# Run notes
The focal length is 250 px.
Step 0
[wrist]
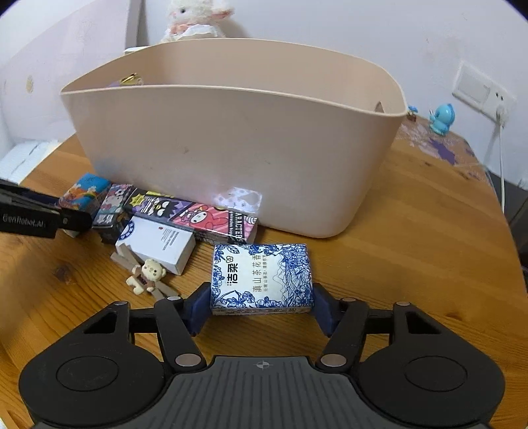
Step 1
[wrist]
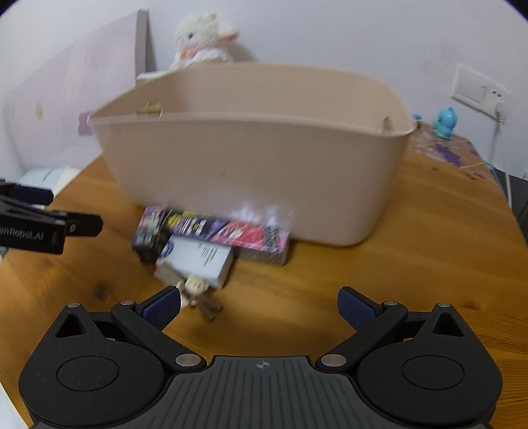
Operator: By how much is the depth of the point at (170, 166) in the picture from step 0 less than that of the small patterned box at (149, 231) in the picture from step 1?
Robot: 4.6 centimeters
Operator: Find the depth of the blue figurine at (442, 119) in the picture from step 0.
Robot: about 36.7 centimeters
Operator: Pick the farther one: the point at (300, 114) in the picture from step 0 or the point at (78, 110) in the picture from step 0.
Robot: the point at (78, 110) in the picture from step 0
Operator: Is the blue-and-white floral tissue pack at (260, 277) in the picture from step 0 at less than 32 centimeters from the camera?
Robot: yes
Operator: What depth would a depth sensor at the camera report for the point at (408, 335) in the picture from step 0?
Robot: about 6.3 centimeters
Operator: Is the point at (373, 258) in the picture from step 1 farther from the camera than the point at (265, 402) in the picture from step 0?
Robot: yes
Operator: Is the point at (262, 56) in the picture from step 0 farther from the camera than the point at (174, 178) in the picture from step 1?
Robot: yes
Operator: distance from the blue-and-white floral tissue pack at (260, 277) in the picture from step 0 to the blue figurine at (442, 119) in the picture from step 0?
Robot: about 50.3 centimeters
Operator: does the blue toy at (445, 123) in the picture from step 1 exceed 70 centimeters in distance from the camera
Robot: no
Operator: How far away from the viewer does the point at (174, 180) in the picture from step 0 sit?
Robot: about 17.7 centimeters
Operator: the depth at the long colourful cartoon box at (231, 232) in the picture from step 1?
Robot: about 20.6 centimeters
